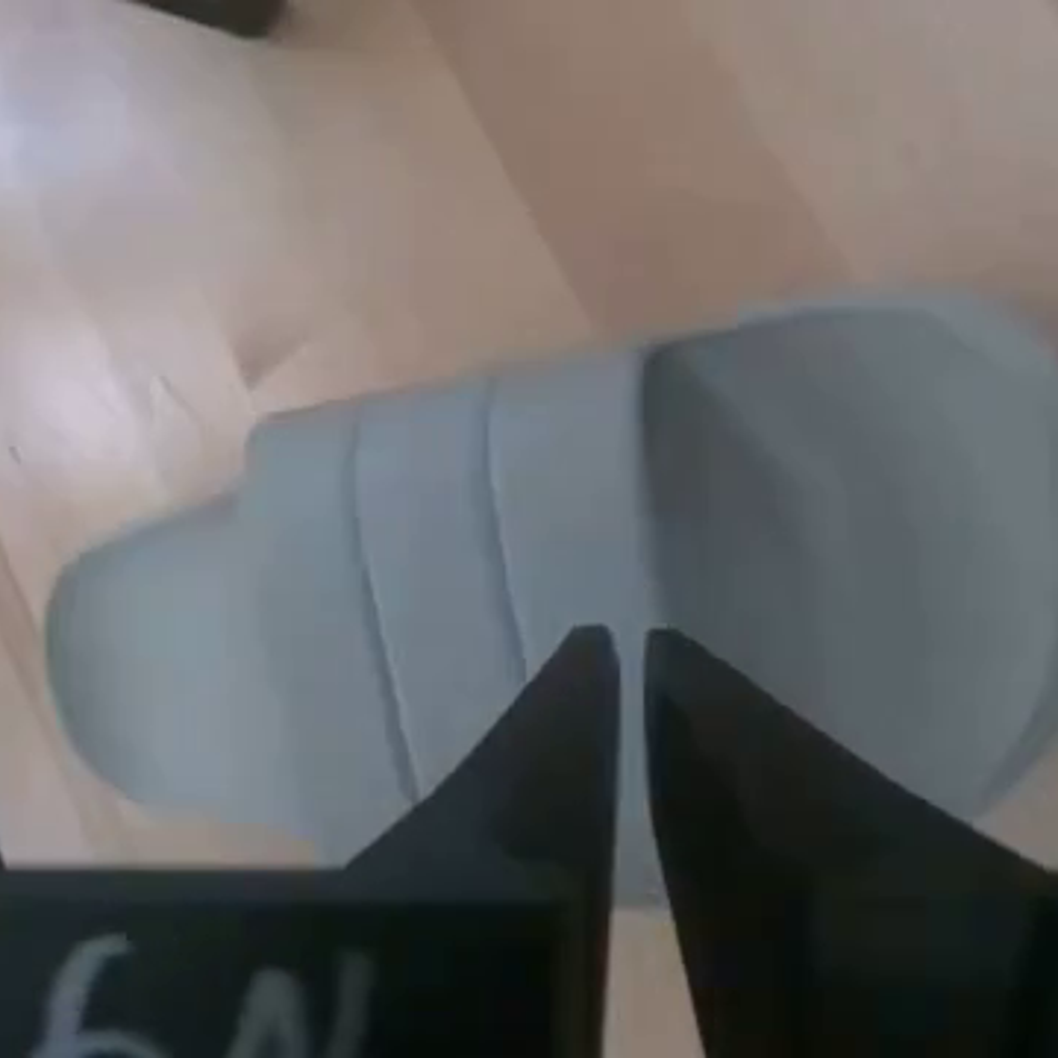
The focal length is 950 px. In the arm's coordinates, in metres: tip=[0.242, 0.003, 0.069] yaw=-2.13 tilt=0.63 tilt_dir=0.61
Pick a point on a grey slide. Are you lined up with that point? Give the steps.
Grey slide: at (794, 483)
Spot straight below the gripper: (768, 618)
Error right in the picture ≈ 0.001 m
Error up in the picture ≈ 0.021 m
Picture right, in the arm's axes = (cos(yaw), sin(yaw)) = (cos(-2.13), sin(-2.13)) = (-0.531, -0.848)
Picture up, in the arm's axes = (-sin(yaw), cos(yaw)) = (0.848, -0.531)
Move = error right · picture right + error up · picture up = 0.001 · (-0.531, -0.848) + 0.021 · (0.848, -0.531) = (0.017, -0.012) m
Goal = tip + move = (0.242, 0.003) + (0.017, -0.012) = (0.259, -0.009) m
Distance to move = √(0.017² + (-0.012)²) = 0.021 m
Lined up (within 0.02 m)? 0.021 ≥ 0.02, so no
